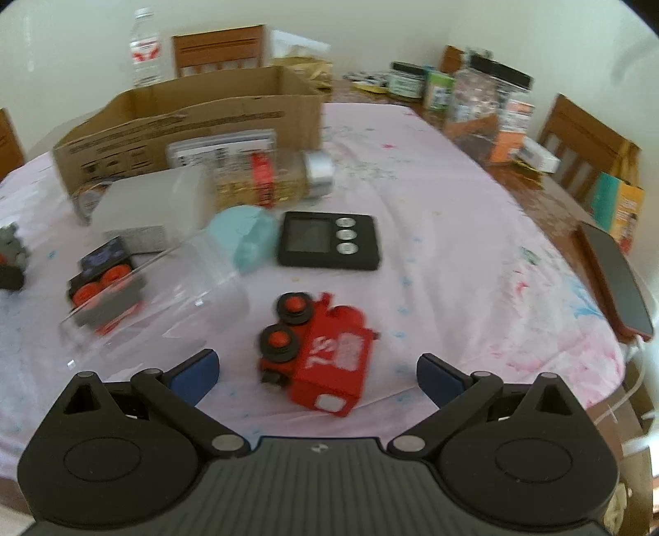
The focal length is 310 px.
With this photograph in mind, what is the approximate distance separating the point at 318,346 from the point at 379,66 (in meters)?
1.54

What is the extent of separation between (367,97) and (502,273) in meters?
0.47

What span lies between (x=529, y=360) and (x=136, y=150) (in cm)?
33.1

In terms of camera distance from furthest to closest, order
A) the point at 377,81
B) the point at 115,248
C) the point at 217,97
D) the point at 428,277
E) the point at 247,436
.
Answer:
the point at 377,81 > the point at 217,97 > the point at 428,277 > the point at 115,248 > the point at 247,436

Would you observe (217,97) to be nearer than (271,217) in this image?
No

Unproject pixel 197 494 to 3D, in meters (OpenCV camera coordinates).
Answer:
(-0.021, 0.035, 0.039)

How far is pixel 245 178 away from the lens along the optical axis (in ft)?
0.68

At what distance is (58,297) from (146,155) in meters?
0.14

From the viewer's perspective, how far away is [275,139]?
0.781 feet

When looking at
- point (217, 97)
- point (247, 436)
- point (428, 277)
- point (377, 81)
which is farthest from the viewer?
point (377, 81)

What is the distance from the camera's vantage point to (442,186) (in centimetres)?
28.4

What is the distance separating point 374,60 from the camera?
1169 millimetres

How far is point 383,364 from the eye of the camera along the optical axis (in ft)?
0.51

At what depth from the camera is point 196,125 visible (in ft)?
0.69

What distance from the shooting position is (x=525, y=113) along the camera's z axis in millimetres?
289

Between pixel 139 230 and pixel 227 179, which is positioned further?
pixel 227 179

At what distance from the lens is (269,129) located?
8.92 inches

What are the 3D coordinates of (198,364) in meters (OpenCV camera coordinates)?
(-0.048, 0.032, 0.111)

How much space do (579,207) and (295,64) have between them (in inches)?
22.25

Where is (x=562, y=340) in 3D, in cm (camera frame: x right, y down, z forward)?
(17.3, 4.1, 16.6)

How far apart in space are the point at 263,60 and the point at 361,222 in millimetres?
1267

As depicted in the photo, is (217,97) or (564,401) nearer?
(564,401)

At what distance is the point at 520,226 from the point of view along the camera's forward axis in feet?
0.83
